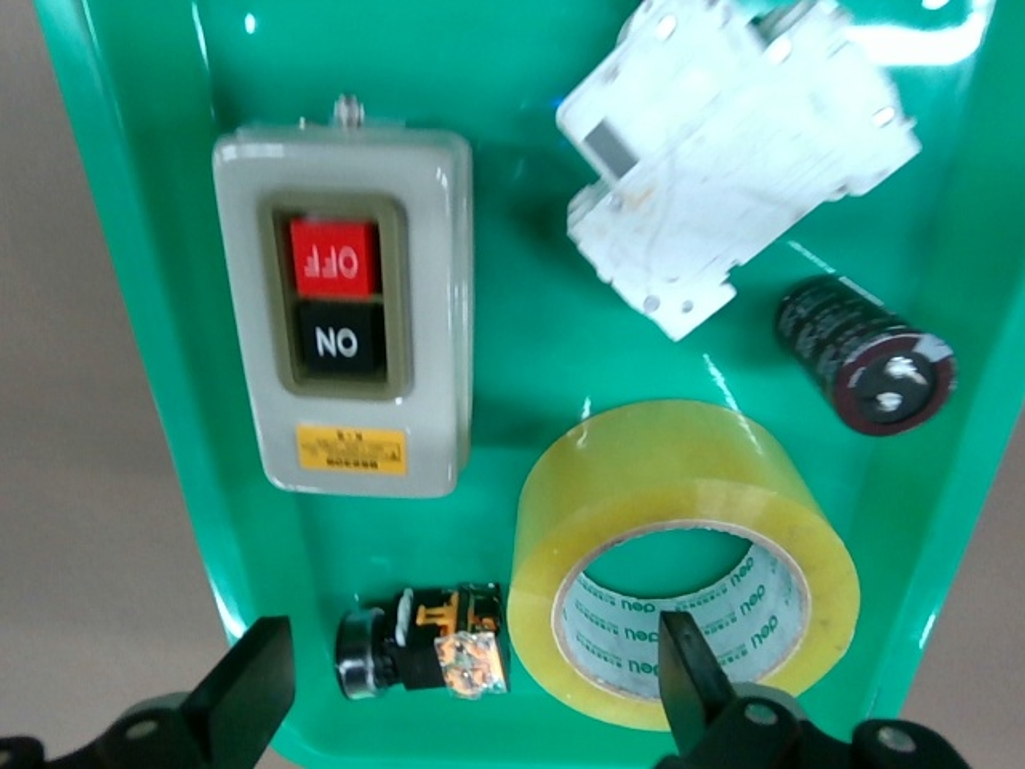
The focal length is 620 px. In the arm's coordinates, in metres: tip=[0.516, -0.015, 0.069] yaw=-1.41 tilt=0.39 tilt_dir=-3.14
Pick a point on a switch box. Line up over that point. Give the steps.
Switch box: pixel (346, 313)
Going straight down, the gripper lands at: (501, 462)
Offset right in the image ≈ -0.032 m
Offset up in the image ≈ 0.078 m
Image right, in the arm's axes = (cos(yaw), sin(yaw)) = (cos(-1.41), sin(-1.41)) = (0.160, -0.987)
Image up, in the arm's axes = (-sin(yaw), cos(yaw)) = (0.987, 0.160)
Move = offset right · image right + offset up · image up = -0.032 · (0.160, -0.987) + 0.078 · (0.987, 0.160) = (0.072, 0.044) m
Goal = tip + move = (0.516, -0.015) + (0.072, 0.044) = (0.588, 0.029) m
Length of the move = √(0.072² + 0.044²) = 0.084 m
Already lined up (within 0.02 m)? 0.084 ≥ 0.02, so no
